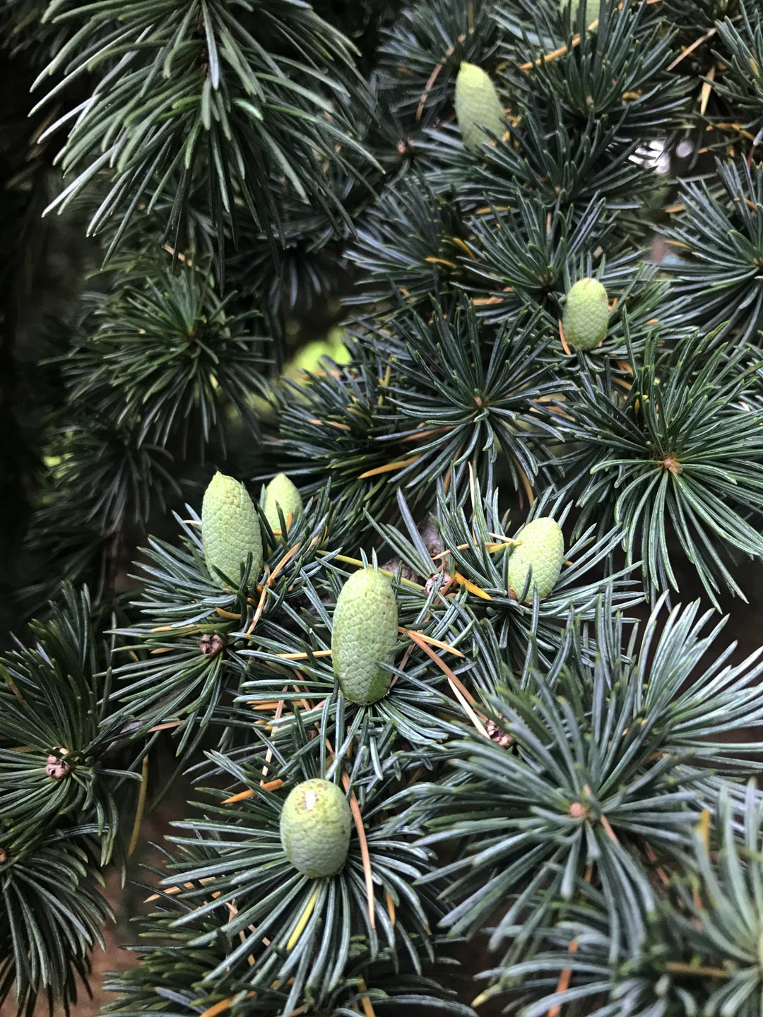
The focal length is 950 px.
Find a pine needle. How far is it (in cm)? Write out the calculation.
Location: (362, 850)
Opposite edges: (348, 775), (374, 928)
Size in pixels = √((374 - 348)² + (928 - 775)²) = 155 px
Physical size ≈ 3.7 cm
Depth = focal length × physical size / size in pixels = 950 × 3.7 / 155 = 22.7 cm
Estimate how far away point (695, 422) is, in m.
0.276
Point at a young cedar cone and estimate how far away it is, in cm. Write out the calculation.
Location: (364, 635)
Opposite edges: (361, 703), (369, 568)
Size in pixels = √((369 - 361)² + (703 - 568)²) = 135 px
Physical size ≈ 3.4 cm
Depth = focal length × physical size / size in pixels = 950 × 3.4 / 135 = 23.9 cm
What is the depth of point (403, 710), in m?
0.246
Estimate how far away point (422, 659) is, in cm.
25.8
